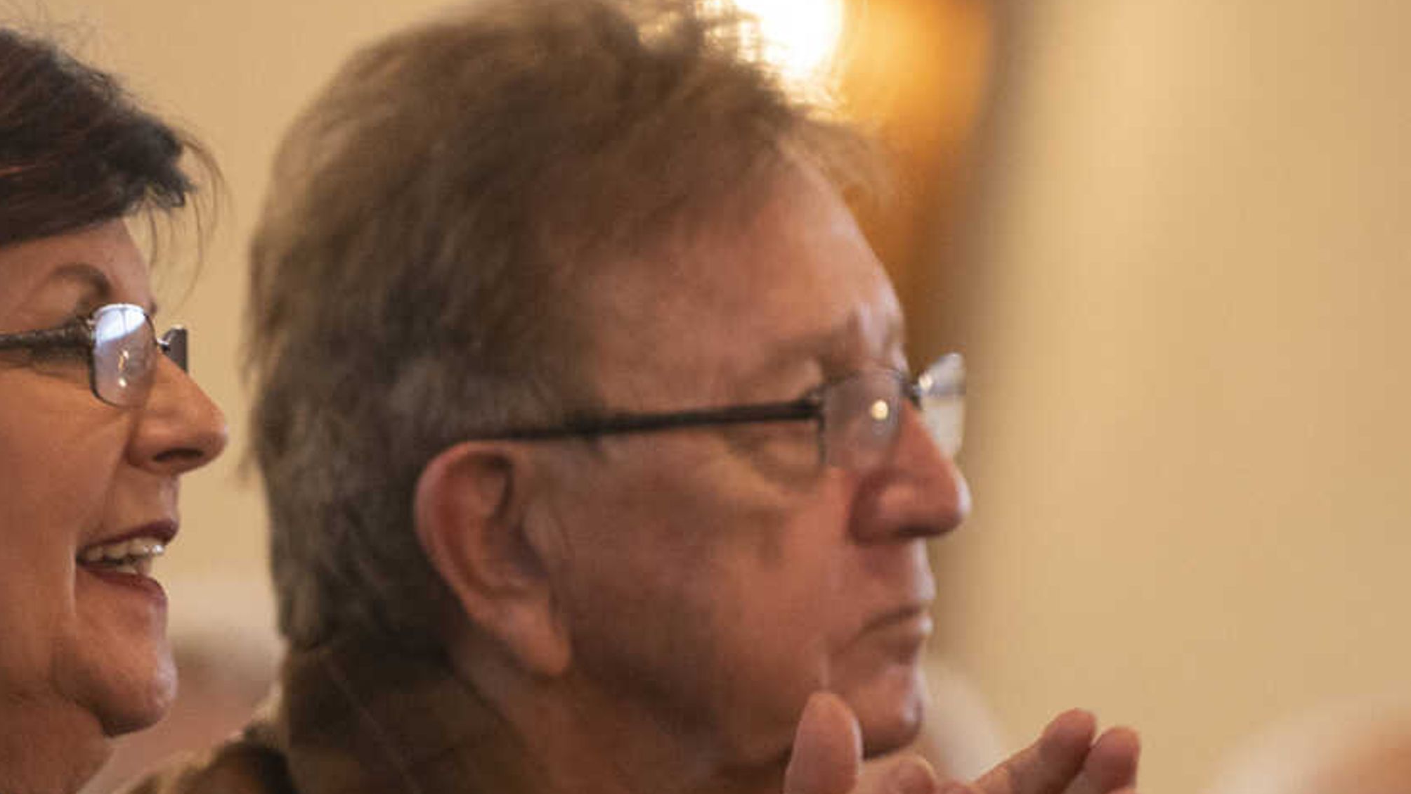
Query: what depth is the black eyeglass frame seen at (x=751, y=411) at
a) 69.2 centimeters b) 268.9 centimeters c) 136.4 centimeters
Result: c
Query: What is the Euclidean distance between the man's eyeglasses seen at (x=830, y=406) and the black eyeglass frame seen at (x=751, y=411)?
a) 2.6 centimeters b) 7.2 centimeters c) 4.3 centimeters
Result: a
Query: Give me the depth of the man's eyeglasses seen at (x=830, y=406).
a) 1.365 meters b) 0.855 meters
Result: a
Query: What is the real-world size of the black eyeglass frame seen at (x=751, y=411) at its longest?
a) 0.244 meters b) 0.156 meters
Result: b
